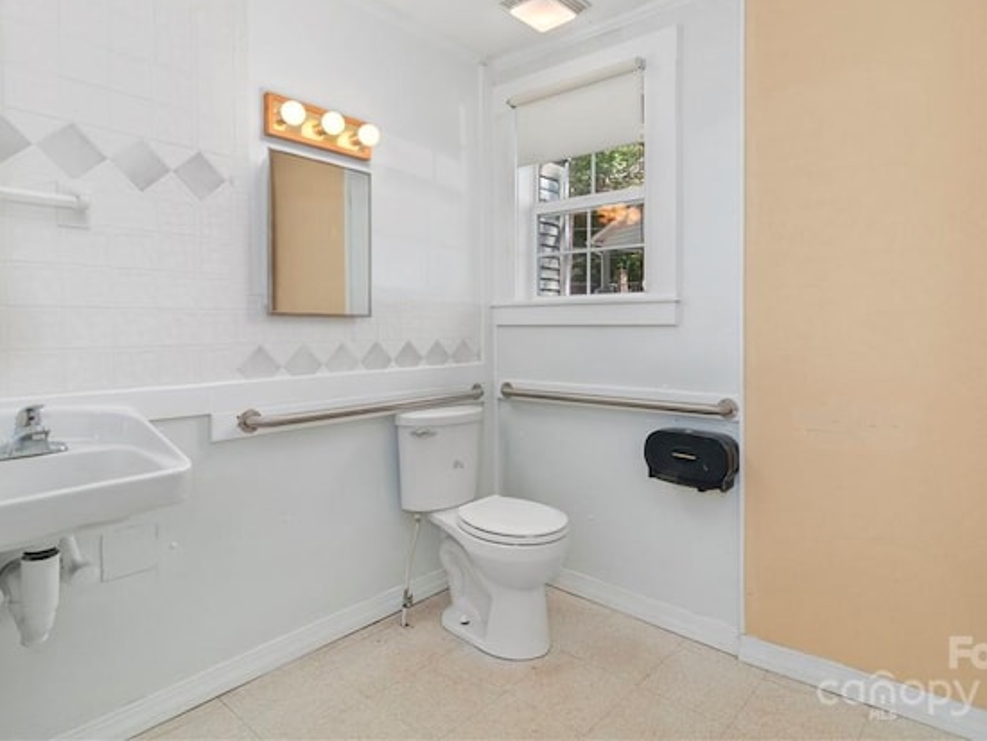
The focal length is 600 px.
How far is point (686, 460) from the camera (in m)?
2.02
